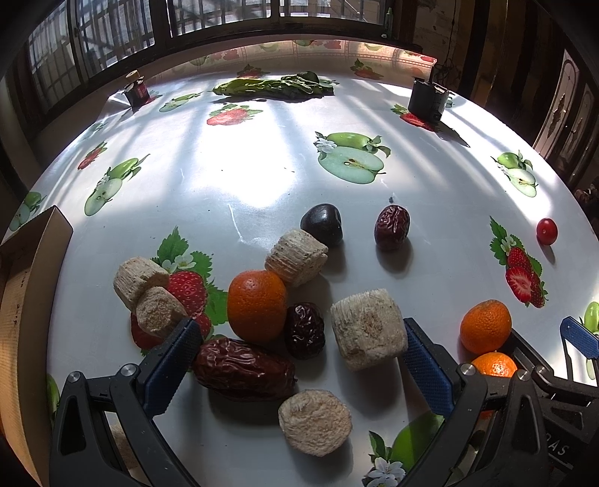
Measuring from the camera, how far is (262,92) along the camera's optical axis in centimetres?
29.5

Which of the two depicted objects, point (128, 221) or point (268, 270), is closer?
point (268, 270)

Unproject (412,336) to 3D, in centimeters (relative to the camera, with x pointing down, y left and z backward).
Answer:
(3.6, -4.9, -8.6)

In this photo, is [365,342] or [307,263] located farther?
[307,263]

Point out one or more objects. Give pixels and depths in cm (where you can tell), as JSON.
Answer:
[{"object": "mandarin", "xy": [256, 304], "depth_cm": 9.0}, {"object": "cardboard box", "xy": [33, 269]}, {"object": "smaller date", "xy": [304, 330], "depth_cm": 9.7}, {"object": "small dark jar", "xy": [136, 91], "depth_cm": 34.7}, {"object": "large wrinkled date", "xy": [243, 369], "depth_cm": 7.9}, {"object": "dark plum", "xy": [322, 223], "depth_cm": 12.6}]

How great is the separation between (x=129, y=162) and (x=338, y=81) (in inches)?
15.27

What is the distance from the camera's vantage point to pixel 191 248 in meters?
0.14

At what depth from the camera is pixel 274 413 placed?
88 mm

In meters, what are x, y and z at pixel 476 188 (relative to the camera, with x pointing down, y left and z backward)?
(-0.065, -0.182, -0.178)

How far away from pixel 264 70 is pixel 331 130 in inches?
13.97

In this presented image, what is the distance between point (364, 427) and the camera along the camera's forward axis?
0.270 ft

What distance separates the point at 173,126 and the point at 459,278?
0.37 m

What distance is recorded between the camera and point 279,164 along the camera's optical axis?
0.607 feet

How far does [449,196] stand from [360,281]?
12.7cm

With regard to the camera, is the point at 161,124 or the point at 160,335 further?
the point at 161,124

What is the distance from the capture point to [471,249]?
0.14 m

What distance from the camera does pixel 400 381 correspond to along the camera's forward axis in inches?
3.72

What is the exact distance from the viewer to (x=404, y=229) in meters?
0.13
